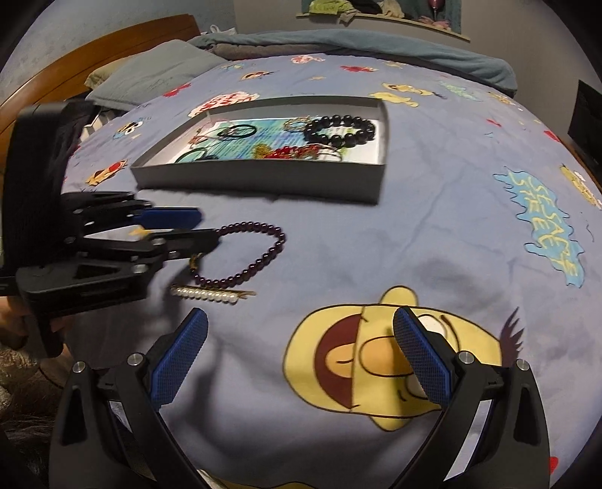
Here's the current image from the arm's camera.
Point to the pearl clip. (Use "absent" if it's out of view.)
209,293
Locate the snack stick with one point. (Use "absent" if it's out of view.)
absent
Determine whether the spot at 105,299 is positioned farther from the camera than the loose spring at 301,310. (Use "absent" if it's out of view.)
absent
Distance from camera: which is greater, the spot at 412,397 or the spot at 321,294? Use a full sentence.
Checking the spot at 412,397 against the spot at 321,294, the farther from the camera turns out to be the spot at 321,294.
